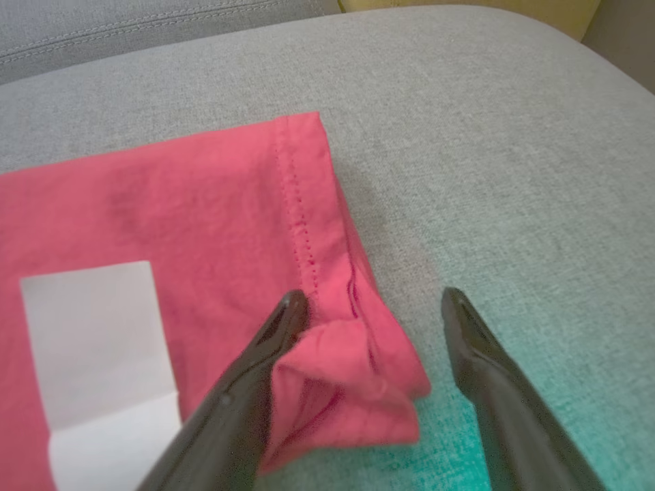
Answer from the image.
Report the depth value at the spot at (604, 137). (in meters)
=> 0.153 m
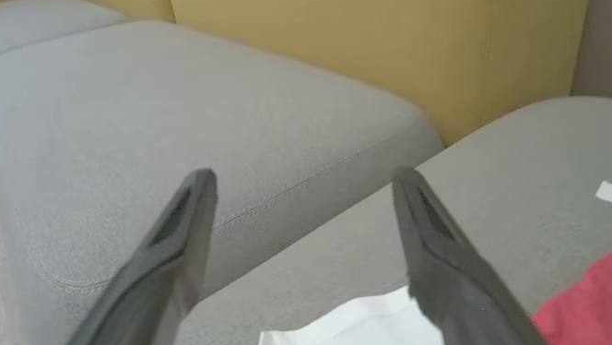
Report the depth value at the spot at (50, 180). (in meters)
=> 0.558 m
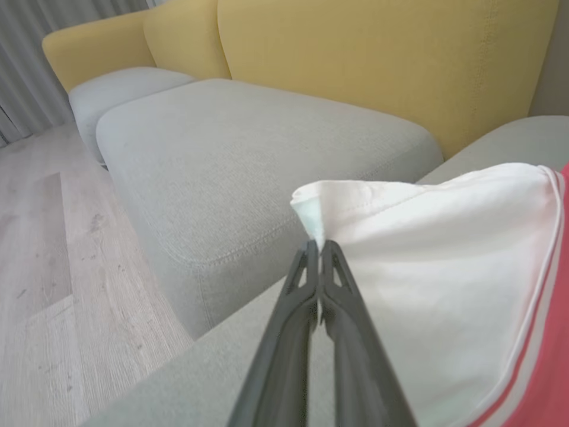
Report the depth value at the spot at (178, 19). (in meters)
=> 1.500 m
